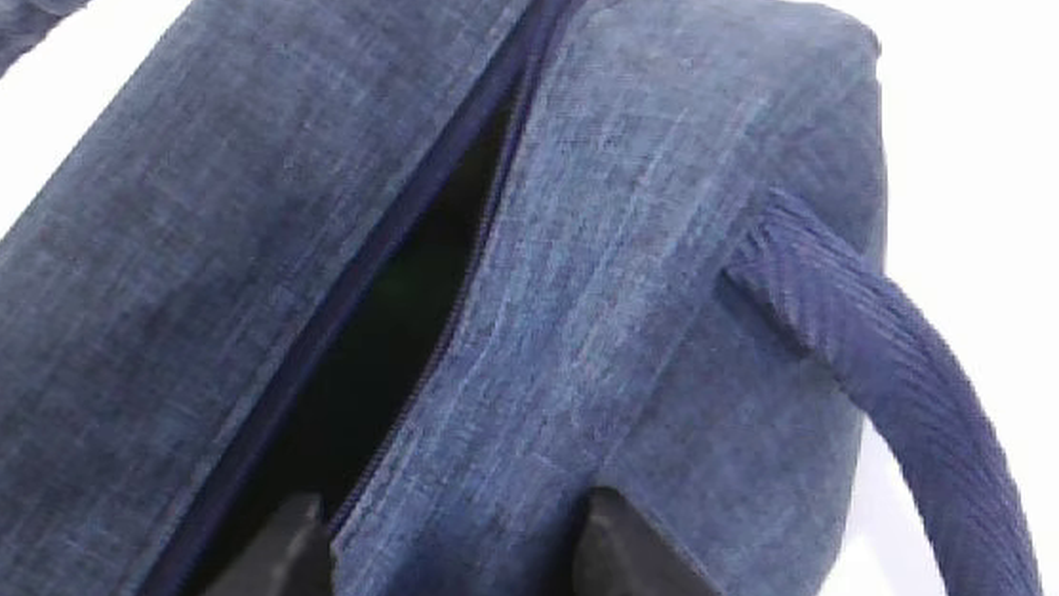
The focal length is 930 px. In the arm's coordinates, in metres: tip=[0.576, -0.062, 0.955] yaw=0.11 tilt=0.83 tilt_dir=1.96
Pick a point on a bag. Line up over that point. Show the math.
Bag: at (659, 132)
Going straight down, the gripper lands at: (444, 555)
Gap right in the picture ~ 0.033 m
Gap up in the picture ~ 0.051 m
Picture right, in the arm's axes = (cos(yaw), sin(yaw)) = (cos(0.11), sin(0.11)) = (0.994, 0.110)
Picture up, in the arm's axes = (-sin(yaw), cos(yaw)) = (-0.110, 0.994)
Move = gap right * picture right + gap up * picture up = 0.033 * (0.994, 0.110) + 0.051 * (-0.110, 0.994) = (0.027, 0.054) m
Goal = tip + move = (0.576, -0.062) + (0.027, 0.054) = (0.603, -0.008) m
Length of the move = sqrt(0.027**2 + 0.054**2) = 0.060 m
Lined up to begin with (within 0.02 m)? 0.060 >= 0.02, so no
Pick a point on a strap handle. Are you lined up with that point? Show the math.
Strap handle: at (844, 313)
Going straight down, the gripper lands at: (444, 555)
Gap right in the picture ~ 0.052 m
Gap up in the picture ~ 0.026 m
Picture right, in the arm's axes = (cos(yaw), sin(yaw)) = (cos(0.11), sin(0.11)) = (0.994, 0.110)
Picture up, in the arm's axes = (-sin(yaw), cos(yaw)) = (-0.110, 0.994)
Move = gap right * picture right + gap up * picture up = 0.052 * (0.994, 0.110) + 0.026 * (-0.110, 0.994) = (0.049, 0.032) m
Goal = tip + move = (0.576, -0.062) + (0.049, 0.032) = (0.625, -0.030) m
Length of the move = sqrt(0.049**2 + 0.032**2) = 0.059 m
Lined up (within 0.02 m)? 0.059 >= 0.02, so no
